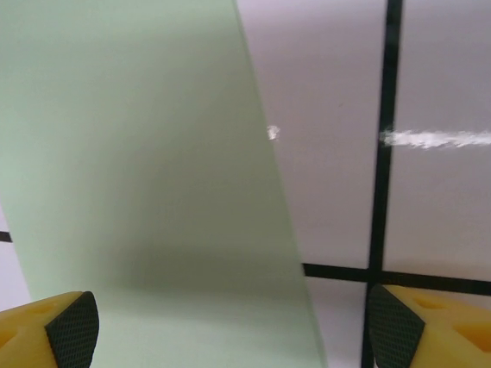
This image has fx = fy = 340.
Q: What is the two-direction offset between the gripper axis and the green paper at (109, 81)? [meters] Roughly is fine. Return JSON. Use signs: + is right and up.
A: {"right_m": -0.04, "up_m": 0.05}
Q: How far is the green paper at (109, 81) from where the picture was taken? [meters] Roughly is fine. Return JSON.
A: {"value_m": 0.10}
